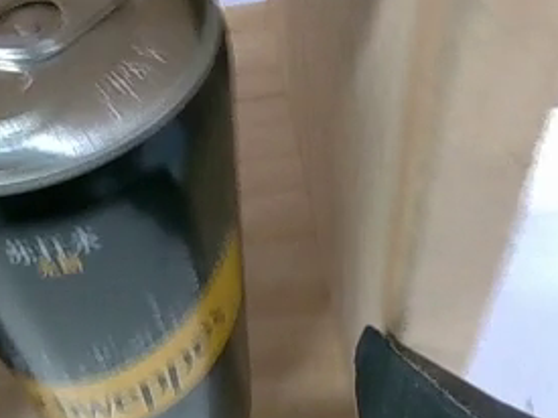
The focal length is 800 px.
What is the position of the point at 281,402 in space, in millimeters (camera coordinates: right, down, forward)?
(0, 56, 229)

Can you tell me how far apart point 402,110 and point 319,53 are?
8.2 cm

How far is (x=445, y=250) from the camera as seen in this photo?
4.94 inches

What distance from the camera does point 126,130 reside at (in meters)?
0.101

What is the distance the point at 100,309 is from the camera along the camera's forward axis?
0.123 m

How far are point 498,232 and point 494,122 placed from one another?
0.082ft

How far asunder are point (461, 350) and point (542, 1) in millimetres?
81

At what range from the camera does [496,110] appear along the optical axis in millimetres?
102

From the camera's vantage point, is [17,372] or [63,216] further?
[17,372]

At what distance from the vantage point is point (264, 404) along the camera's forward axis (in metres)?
0.229

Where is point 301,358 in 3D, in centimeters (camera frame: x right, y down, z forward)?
(0.6, 4.4, 23.7)

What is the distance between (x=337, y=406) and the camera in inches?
8.96

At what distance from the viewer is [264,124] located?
289 millimetres

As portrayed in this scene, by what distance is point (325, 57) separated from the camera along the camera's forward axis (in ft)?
0.609

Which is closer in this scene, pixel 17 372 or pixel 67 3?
pixel 67 3

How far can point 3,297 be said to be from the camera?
118 mm

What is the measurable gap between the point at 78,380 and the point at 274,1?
0.630ft

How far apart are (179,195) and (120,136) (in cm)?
1.7

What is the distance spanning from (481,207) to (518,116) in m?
0.019

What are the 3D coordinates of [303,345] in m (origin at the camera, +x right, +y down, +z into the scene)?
(0.007, 0.041, 0.239)
